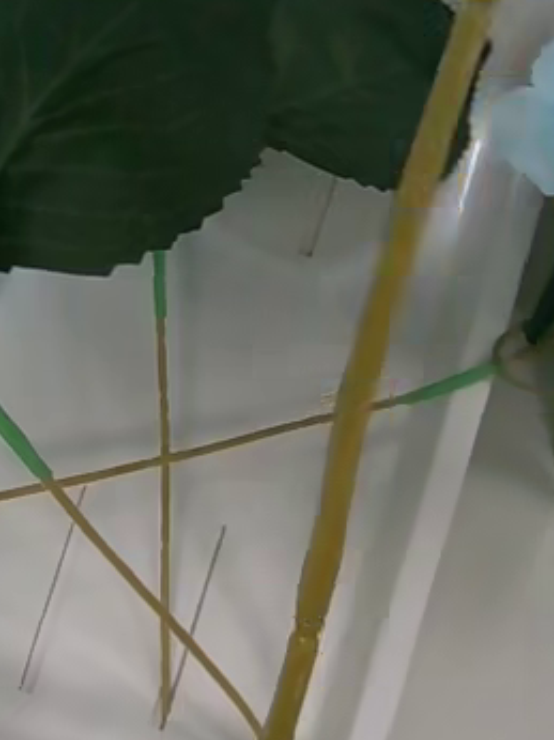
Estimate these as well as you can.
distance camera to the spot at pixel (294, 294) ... 306 mm
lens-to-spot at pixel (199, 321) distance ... 299 mm
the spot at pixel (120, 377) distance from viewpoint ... 292 mm
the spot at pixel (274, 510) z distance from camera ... 298 mm
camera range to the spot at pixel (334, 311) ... 309 mm
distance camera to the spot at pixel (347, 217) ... 313 mm
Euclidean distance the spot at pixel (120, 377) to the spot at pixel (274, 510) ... 72 mm
